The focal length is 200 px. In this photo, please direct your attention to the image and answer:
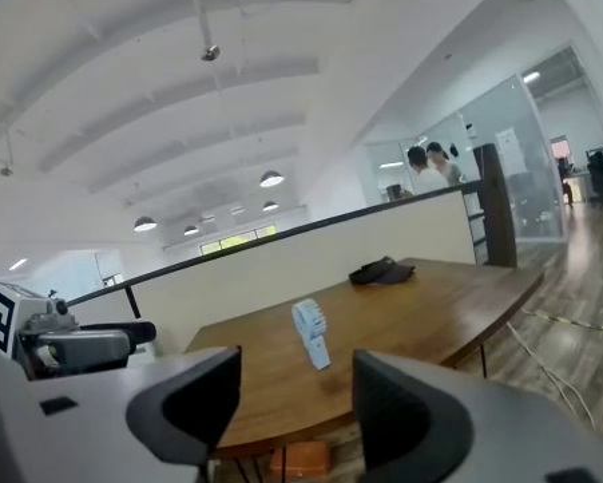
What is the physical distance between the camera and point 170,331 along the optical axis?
2.375ft

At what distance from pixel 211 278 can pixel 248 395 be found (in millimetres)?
545

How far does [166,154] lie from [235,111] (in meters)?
1.73

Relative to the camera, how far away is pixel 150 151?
328.5 cm

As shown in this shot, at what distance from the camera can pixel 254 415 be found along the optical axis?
0.833 feet

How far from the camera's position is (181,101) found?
254.7 cm

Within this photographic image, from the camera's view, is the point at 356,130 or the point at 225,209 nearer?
the point at 356,130

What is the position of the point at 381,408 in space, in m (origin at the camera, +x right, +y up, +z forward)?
(0.034, -0.069, 0.065)

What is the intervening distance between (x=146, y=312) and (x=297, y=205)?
557.5 cm

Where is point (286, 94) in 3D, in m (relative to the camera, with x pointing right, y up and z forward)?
(-0.259, 2.788, 3.343)

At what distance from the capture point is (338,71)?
2.52 meters

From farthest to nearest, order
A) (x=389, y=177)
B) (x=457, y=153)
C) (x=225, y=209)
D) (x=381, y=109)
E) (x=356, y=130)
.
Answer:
1. (x=225, y=209)
2. (x=389, y=177)
3. (x=457, y=153)
4. (x=356, y=130)
5. (x=381, y=109)

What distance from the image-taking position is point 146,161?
344.5 centimetres

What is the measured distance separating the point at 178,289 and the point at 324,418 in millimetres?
748

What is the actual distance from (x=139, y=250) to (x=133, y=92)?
421.9cm

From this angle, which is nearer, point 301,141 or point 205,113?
point 205,113

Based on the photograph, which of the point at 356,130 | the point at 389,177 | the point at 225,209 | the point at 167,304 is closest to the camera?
the point at 167,304

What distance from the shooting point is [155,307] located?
0.72m

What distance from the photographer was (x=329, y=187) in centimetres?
471.3

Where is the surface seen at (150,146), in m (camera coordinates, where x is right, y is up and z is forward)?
(-2.935, 1.891, 3.178)

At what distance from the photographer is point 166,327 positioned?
72.1 centimetres

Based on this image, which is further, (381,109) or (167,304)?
(381,109)

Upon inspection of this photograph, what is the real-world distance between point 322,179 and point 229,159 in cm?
234.7
